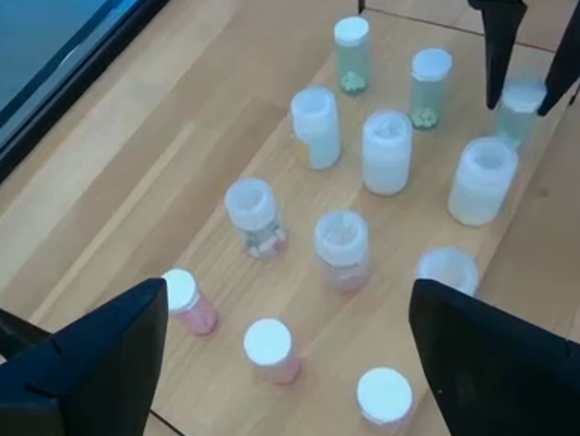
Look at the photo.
viewer distance to the pink bottles seen at [271, 346] (inches): 10.5
the pink bottles seen at [271, 346] offset above or below gripper aim (wrist camera) (inches): down 3.9
